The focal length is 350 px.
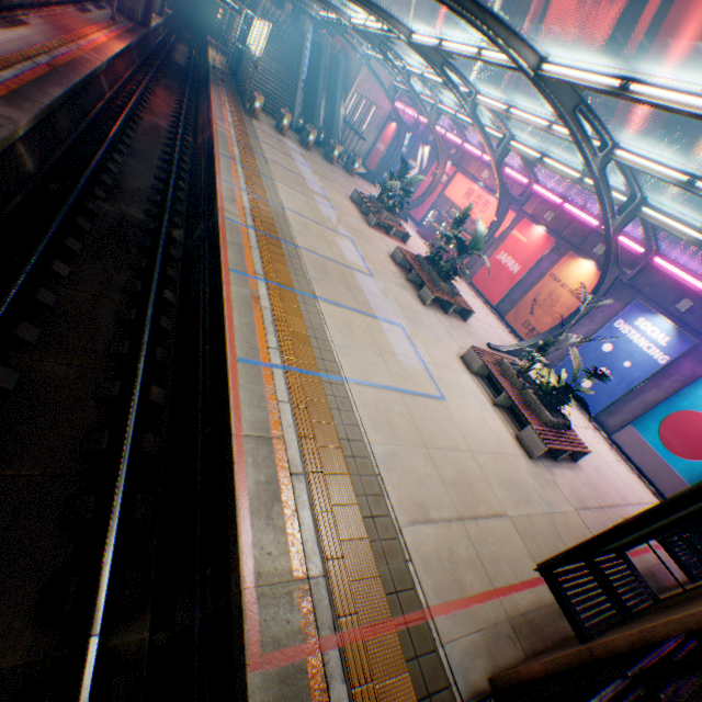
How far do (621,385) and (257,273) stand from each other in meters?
14.4

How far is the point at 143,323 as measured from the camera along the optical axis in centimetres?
721

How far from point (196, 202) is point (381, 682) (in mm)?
13994

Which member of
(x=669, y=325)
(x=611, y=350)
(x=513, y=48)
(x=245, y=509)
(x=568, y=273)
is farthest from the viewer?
(x=568, y=273)

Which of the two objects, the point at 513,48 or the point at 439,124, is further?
the point at 439,124

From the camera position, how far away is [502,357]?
41.7 ft

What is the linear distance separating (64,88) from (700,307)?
22.4 m

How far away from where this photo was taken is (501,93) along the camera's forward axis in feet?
118

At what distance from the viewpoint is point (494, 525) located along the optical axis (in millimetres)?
6734

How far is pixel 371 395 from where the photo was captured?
25.2ft

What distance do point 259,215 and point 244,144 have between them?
327 inches

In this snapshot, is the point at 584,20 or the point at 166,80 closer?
the point at 584,20

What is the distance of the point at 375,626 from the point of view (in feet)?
14.0

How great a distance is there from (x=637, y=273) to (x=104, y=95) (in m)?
23.2

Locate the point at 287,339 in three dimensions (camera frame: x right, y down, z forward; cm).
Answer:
(-136, -25, 756)

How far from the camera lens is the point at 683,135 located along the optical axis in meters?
31.6

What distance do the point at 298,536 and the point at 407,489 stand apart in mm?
2328

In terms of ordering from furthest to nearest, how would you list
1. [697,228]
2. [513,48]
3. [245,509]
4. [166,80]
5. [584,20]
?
[166,80] → [584,20] → [697,228] → [513,48] → [245,509]

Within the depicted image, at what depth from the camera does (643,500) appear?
1162 centimetres

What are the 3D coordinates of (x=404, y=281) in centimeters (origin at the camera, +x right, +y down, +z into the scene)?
(228, -299, 1505)

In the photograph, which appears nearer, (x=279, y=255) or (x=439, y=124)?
(x=279, y=255)

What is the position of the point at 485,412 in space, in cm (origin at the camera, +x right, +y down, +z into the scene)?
(385, 178, 1005)

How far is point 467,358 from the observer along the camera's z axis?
38.7 ft
